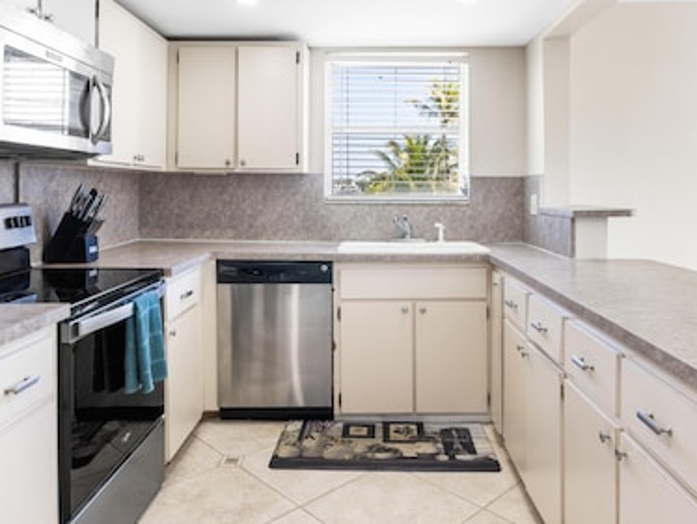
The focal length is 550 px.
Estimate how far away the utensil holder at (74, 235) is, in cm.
250.0
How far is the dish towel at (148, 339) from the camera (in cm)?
206.6
